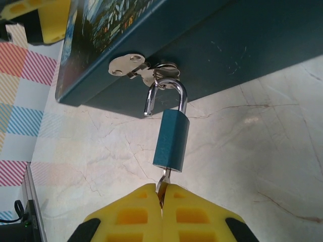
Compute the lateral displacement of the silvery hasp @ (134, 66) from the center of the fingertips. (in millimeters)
13 mm left.
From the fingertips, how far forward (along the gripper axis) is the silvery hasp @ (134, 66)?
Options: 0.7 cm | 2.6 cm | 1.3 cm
2.6 cm
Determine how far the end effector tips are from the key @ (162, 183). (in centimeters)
0.9 cm.
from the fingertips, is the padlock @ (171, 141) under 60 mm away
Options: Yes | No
Yes
